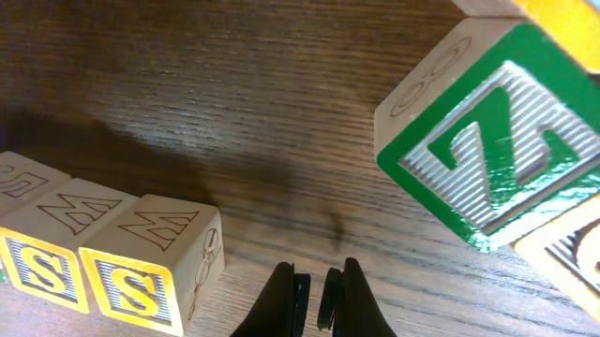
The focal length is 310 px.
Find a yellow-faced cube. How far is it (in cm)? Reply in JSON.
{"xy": [153, 258], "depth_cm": 8.4}
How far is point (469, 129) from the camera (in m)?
0.050
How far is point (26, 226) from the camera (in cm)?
9.1
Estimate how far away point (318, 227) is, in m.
0.103
